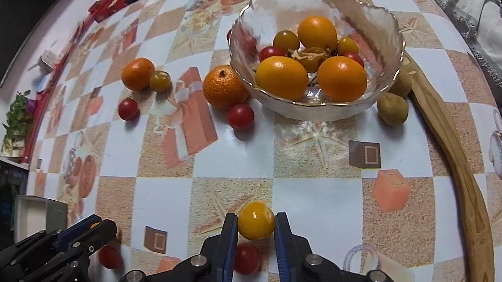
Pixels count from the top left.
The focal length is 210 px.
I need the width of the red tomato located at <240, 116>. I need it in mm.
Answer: 20
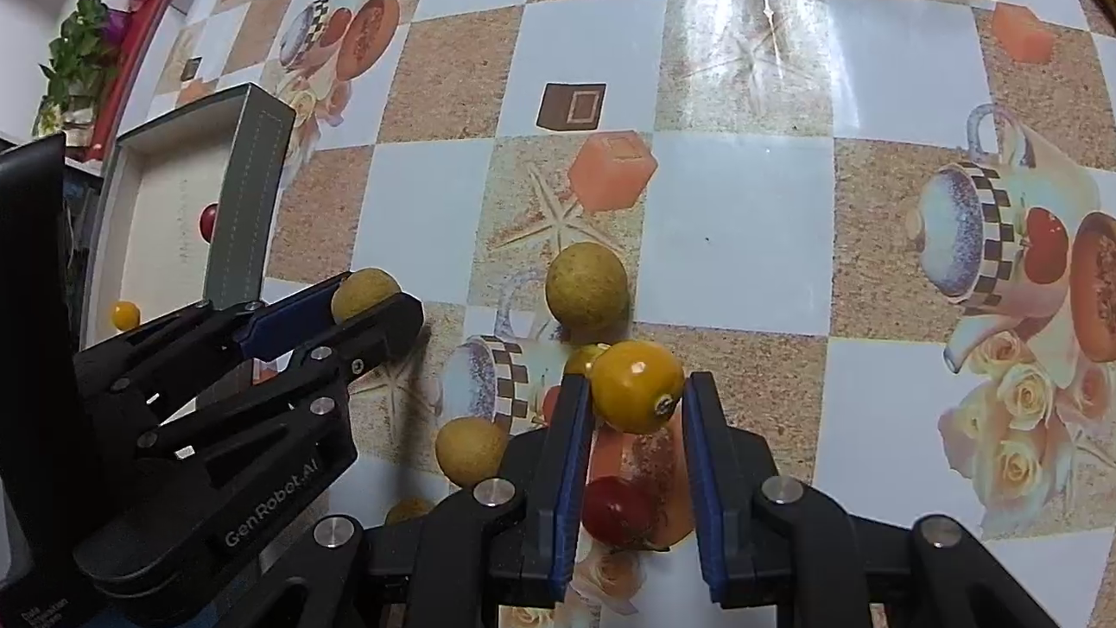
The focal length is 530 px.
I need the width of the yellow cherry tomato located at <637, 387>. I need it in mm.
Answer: 21
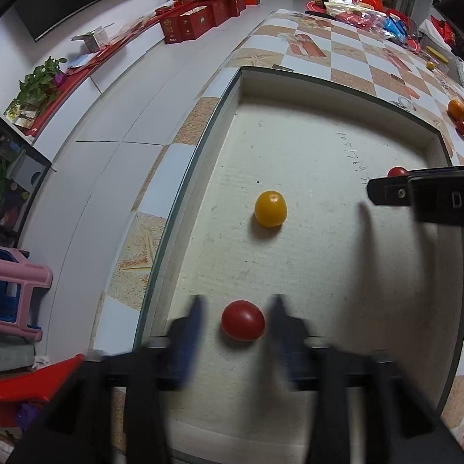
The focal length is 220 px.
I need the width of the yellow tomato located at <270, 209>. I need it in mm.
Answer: 20
